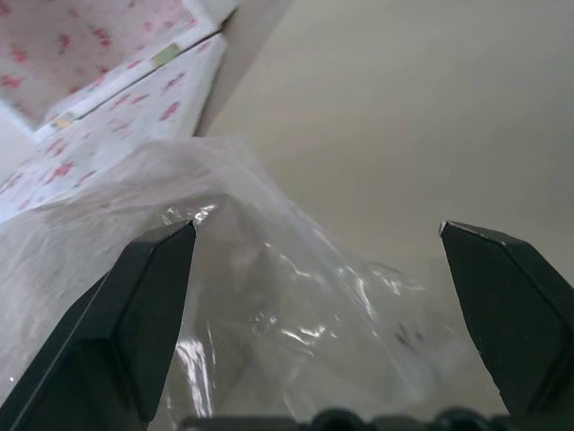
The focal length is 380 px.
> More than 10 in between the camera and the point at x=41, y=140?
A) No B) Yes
B
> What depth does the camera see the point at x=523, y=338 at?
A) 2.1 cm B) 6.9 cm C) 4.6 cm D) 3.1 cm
B
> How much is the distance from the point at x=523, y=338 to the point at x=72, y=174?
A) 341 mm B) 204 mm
A
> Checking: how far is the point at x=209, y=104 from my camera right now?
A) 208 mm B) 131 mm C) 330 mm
C
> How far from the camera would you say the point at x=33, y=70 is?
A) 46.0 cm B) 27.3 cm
A
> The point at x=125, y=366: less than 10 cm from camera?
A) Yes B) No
A
